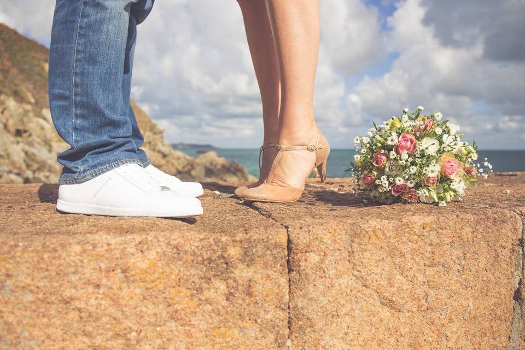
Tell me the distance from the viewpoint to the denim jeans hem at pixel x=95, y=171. The estimated depth of the denim jeans hem at pixel x=95, y=171 from the camera is 93.1 centimeters.
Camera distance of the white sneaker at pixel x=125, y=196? The distance from the camera to the white sneaker at pixel x=125, y=196 comes out to 89.1 centimeters.
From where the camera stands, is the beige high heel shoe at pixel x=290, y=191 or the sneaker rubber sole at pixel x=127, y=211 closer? Between the beige high heel shoe at pixel x=290, y=191 and the sneaker rubber sole at pixel x=127, y=211, the one that comes first in depth is the sneaker rubber sole.
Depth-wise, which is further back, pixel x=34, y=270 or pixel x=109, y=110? Comparing pixel x=109, y=110 and pixel x=34, y=270, the more distant object is pixel x=109, y=110.
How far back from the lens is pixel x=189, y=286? Pixel x=189, y=286 sits 77.8 centimeters from the camera.
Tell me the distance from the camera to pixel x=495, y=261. In camera coordinates, pixel x=495, y=261 has a depth of 97.8 centimeters.
